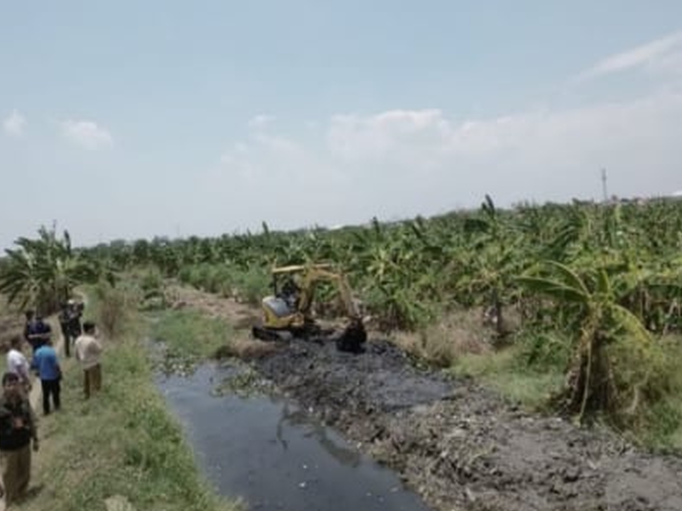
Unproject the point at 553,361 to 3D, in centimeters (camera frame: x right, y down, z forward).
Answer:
(422, 212, 1316)

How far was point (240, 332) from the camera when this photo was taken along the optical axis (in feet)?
73.4

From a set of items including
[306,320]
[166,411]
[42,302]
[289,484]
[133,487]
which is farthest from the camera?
[42,302]

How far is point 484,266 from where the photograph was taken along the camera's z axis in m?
16.7

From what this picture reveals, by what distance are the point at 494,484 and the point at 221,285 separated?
26.8 meters

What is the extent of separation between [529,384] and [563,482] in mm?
3769

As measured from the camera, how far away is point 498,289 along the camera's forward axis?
16.6 metres

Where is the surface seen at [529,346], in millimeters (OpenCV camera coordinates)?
(3909, 1889, 13730)

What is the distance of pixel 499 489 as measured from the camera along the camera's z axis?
901 cm

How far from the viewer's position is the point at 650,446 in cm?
914

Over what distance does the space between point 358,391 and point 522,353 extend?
3.55m

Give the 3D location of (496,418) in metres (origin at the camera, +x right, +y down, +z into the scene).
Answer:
(2.53, 2.68, 10.79)

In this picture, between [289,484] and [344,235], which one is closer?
[289,484]

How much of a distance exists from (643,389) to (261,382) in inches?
367

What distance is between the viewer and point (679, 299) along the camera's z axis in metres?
11.8

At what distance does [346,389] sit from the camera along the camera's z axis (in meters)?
14.2

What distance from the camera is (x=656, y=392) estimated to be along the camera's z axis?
10308 mm

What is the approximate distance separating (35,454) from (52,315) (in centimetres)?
1896

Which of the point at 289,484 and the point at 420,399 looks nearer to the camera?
the point at 289,484

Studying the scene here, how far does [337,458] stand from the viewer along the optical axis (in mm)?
11609

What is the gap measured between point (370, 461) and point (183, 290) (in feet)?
91.6

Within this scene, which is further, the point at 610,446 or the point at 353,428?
the point at 353,428

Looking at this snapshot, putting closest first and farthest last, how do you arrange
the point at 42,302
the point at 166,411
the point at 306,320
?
the point at 166,411
the point at 306,320
the point at 42,302
